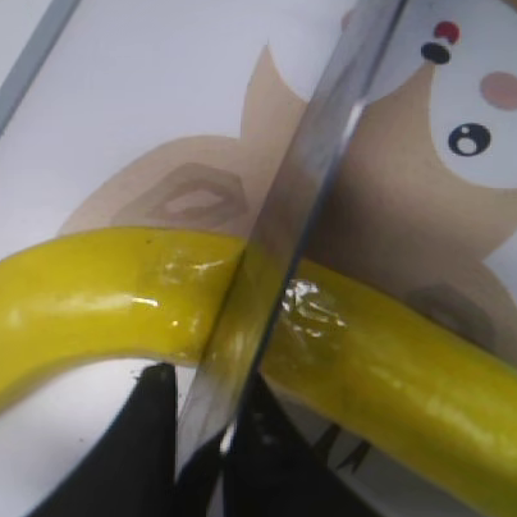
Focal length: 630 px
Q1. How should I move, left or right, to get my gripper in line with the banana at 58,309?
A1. left

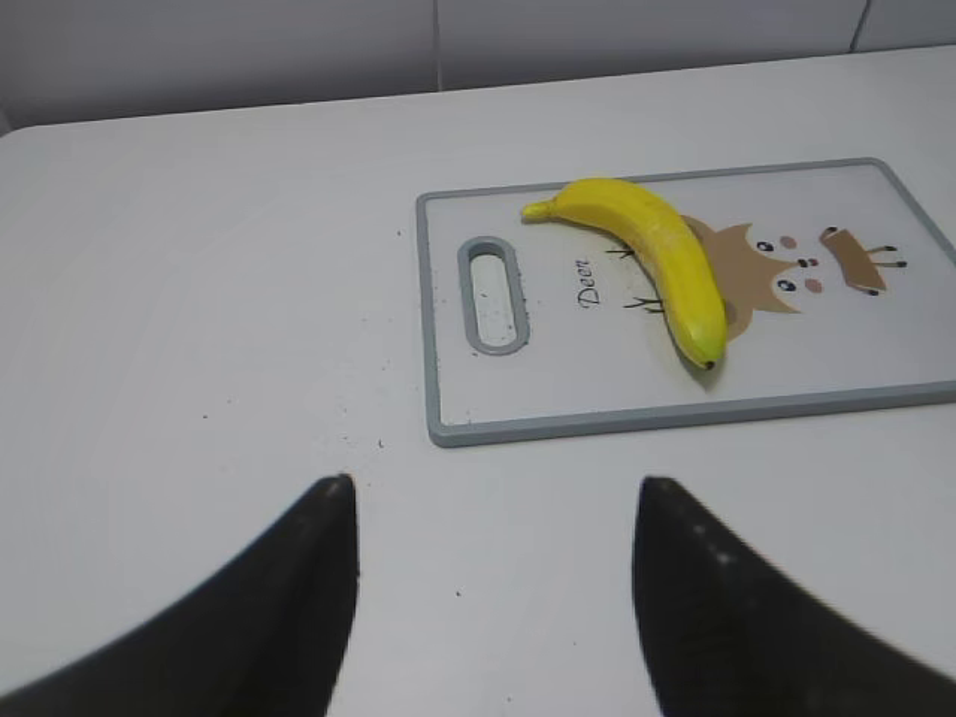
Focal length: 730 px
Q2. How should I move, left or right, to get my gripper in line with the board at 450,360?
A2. left

